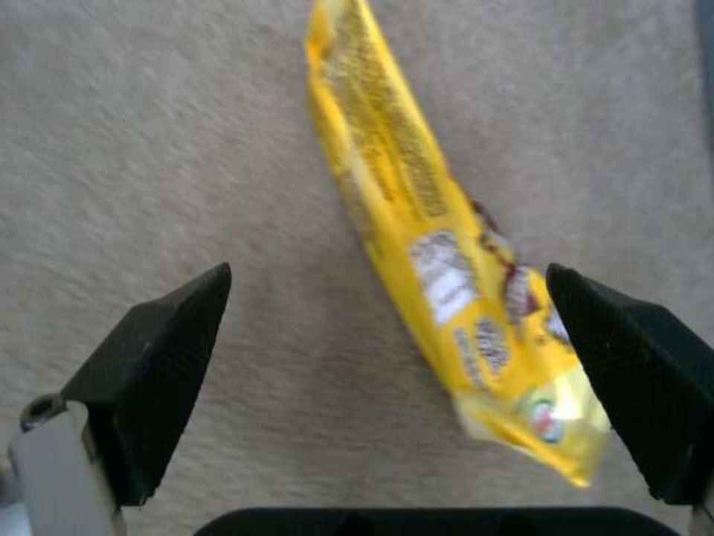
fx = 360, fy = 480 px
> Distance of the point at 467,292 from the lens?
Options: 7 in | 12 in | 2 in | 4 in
7 in
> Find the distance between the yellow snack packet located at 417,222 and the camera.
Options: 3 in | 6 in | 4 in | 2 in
6 in
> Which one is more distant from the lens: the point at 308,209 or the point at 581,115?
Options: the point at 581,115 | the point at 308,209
the point at 581,115
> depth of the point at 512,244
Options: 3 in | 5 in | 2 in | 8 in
8 in
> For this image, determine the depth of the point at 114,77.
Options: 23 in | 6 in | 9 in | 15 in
6 in
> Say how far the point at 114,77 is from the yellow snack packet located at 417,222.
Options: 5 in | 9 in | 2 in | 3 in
5 in
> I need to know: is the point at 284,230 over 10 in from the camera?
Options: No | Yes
No
